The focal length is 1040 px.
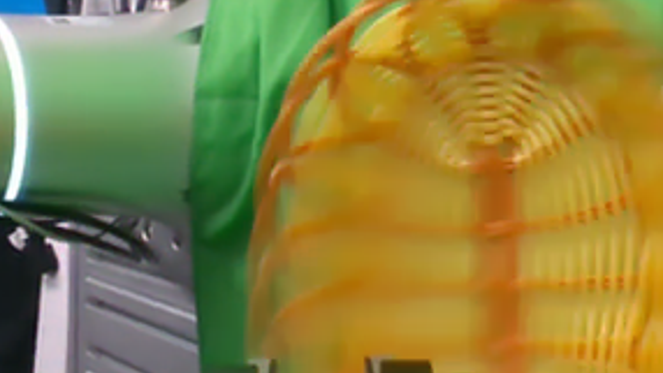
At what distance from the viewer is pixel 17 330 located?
3.937ft

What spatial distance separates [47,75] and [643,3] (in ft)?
1.05

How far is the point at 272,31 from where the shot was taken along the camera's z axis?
600 millimetres

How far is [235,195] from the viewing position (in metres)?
0.64

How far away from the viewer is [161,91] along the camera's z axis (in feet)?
2.01

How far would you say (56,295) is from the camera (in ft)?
3.50

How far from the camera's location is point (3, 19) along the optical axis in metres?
0.58

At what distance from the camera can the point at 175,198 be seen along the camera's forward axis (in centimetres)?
64.5

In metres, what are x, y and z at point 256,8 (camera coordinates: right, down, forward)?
(-0.044, -0.105, 0.609)

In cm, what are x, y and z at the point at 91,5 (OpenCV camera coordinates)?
(-20.1, -15.1, 86.9)

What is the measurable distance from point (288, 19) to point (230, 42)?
0.04 metres

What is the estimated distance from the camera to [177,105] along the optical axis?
24.40 inches

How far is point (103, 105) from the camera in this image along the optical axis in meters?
0.59

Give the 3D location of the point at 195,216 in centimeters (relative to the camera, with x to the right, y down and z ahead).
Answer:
(-8.4, 1.8, 65.4)

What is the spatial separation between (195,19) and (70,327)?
422 mm
